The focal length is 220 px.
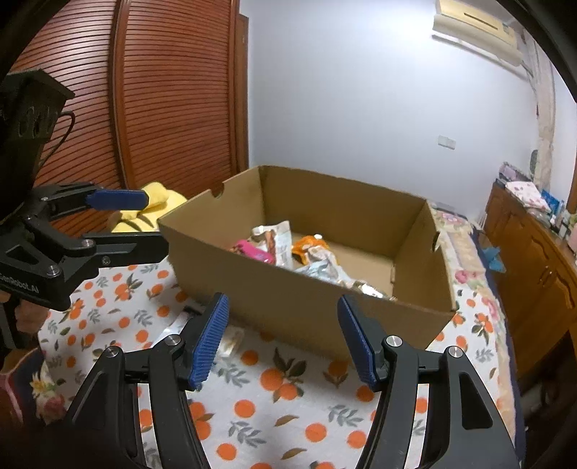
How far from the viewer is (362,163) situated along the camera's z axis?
1.888m

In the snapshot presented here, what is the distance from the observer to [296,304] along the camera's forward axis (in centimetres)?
18.4

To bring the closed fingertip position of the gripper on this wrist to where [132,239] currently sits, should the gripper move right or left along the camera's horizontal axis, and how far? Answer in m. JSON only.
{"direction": "left", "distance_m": 0.083}

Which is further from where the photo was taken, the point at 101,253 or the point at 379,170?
the point at 379,170

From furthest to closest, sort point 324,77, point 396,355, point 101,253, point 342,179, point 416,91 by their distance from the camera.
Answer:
point 324,77 > point 416,91 > point 342,179 > point 101,253 > point 396,355

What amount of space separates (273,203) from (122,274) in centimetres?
31.6

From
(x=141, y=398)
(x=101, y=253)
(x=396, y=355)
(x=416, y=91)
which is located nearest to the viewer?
(x=396, y=355)

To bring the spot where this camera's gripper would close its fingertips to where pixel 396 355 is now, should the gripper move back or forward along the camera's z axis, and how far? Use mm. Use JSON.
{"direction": "back", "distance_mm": 66}

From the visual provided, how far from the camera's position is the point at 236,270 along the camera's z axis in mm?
194

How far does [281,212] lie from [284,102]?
6.315ft

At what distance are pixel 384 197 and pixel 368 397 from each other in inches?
11.25

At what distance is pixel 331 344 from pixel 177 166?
0.988 m

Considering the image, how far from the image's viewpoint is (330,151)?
6.432ft

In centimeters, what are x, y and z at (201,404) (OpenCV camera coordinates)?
(-8.3, 16.7, 16.8)

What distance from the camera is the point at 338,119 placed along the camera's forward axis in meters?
1.755

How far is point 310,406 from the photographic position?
173 mm

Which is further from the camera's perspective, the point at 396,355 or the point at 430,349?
the point at 430,349

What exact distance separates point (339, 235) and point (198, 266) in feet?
0.849

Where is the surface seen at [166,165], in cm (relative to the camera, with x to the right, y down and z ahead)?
(-51.1, -32.7, 84.4)

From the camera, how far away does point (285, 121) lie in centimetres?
197.5

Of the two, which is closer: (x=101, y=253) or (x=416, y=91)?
(x=101, y=253)

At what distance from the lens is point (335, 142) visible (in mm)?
1890

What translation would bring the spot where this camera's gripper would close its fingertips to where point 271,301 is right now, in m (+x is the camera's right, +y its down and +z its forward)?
(-0.011, 0.020, 0.068)

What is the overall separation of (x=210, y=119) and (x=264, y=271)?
43.72 inches

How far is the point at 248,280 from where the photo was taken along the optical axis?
19.4cm

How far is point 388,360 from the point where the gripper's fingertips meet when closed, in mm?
74

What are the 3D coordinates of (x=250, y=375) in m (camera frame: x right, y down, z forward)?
(-0.034, 0.145, 0.203)
